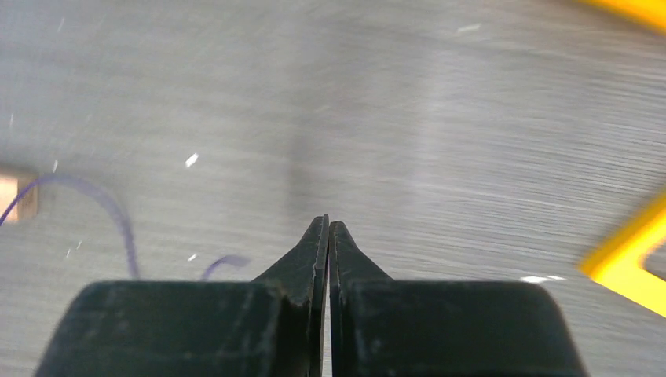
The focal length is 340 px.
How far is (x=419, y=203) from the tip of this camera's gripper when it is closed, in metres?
0.081

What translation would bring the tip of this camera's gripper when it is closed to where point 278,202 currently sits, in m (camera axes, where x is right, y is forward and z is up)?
(-0.031, 0.057, 0.009)

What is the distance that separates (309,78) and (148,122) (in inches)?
3.79

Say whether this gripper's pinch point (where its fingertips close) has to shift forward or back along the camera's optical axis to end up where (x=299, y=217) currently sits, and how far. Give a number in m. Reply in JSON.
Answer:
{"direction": "forward", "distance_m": 0.060}

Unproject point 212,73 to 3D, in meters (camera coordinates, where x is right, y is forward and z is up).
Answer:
(-0.068, 0.189, 0.065)

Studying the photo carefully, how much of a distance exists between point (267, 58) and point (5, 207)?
169 mm

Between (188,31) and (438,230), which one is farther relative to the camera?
(438,230)

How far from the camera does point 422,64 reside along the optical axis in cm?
19.0

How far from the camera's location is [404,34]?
18.6cm

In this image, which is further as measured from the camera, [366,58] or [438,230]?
[438,230]

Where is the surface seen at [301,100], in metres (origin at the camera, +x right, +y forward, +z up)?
(-0.019, 0.193, 0.050)

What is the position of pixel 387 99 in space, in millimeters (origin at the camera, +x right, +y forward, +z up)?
(30, 194, 52)

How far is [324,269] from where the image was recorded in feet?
0.304

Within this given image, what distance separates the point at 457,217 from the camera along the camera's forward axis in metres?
0.211

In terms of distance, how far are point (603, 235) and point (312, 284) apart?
8.84 inches

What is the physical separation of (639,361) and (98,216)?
378 millimetres

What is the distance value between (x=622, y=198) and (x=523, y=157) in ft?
0.235

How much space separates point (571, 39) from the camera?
0.188 meters

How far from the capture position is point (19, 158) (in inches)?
7.76

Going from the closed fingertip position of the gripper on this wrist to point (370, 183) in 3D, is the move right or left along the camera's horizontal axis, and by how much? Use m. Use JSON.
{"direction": "right", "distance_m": 0.024}

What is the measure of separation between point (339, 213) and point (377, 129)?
5.5 cm

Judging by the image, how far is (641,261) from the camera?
0.219 meters

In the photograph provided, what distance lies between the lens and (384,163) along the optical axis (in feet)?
0.664

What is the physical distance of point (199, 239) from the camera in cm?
21.1
